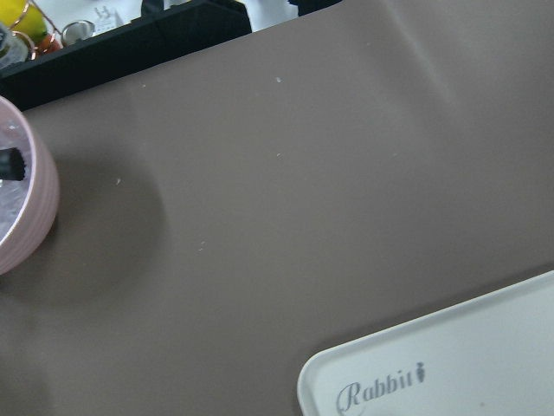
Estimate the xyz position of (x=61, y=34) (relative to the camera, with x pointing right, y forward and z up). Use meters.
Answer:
(-0.298, 0.554, 0.243)

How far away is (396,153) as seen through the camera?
0.428 meters

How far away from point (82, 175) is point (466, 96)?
1.426 ft

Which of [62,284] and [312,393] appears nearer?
[312,393]

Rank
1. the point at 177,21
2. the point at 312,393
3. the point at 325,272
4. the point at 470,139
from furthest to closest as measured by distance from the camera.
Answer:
1. the point at 177,21
2. the point at 470,139
3. the point at 325,272
4. the point at 312,393

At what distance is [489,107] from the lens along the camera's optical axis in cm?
43.5

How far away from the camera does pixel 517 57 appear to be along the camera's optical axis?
45.0cm

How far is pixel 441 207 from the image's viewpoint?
0.407 metres

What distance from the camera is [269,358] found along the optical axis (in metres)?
0.379

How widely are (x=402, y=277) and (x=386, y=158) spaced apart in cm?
12.6

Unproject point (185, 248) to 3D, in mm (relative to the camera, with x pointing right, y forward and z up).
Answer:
(-95, 418, -39)

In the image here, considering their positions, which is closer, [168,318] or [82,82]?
[168,318]

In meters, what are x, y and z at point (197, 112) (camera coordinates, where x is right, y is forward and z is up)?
(-0.092, 0.464, 0.113)

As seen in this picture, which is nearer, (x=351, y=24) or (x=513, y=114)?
(x=513, y=114)

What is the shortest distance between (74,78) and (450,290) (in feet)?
1.567

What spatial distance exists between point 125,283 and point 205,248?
8.9cm

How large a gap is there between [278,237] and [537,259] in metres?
0.251

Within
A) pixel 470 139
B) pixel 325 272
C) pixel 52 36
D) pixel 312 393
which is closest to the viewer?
pixel 312 393

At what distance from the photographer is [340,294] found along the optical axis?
39.1 centimetres

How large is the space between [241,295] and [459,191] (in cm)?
24.4

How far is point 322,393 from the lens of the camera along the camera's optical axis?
1.195ft

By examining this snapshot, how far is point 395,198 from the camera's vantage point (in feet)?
1.358

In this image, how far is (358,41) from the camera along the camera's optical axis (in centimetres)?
47.4
